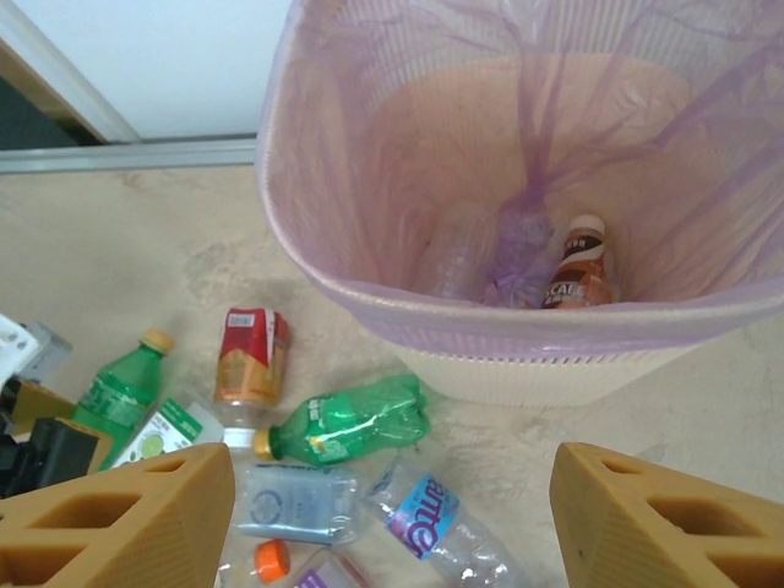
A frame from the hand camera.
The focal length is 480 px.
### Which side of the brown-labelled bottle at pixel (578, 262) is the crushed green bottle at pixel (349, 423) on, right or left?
left

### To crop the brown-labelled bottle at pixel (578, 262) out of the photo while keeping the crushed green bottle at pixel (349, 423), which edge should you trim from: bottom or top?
top

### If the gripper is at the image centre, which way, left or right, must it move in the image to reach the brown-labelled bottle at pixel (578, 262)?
right

